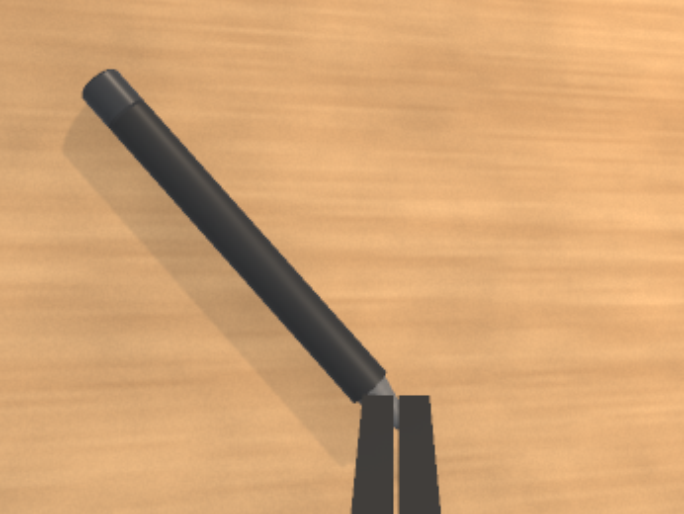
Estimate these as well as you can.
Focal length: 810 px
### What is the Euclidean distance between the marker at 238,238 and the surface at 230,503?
6.8 cm.

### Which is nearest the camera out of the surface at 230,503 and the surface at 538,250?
The surface at 230,503.

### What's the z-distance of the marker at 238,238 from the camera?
21.7 cm.

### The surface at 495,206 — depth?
25.0 cm.

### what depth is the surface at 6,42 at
22.4 cm.

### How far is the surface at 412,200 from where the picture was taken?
24.4 cm.

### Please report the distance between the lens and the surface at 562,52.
26.6 cm.

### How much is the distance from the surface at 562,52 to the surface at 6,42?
17.4 cm.

